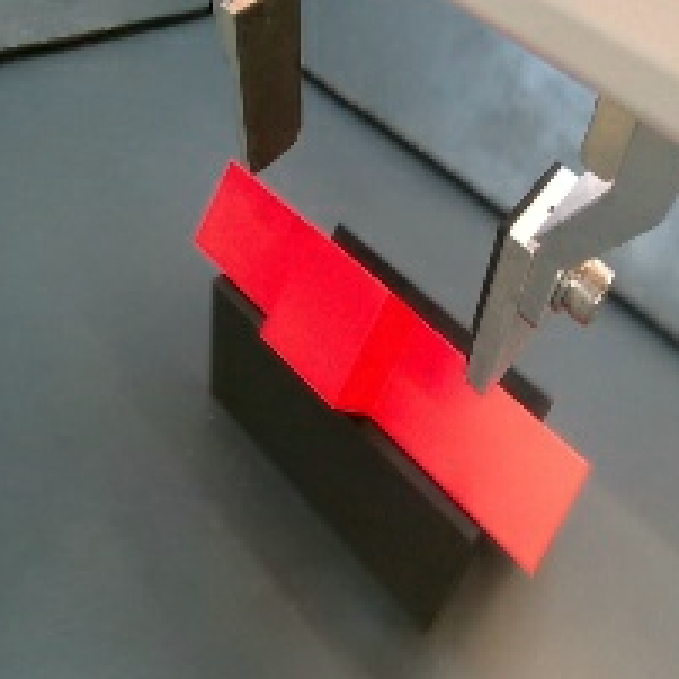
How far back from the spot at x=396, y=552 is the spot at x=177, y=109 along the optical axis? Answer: 0.193 metres
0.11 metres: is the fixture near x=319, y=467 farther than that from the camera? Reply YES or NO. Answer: YES
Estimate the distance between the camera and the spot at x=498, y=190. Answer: 0.377 metres
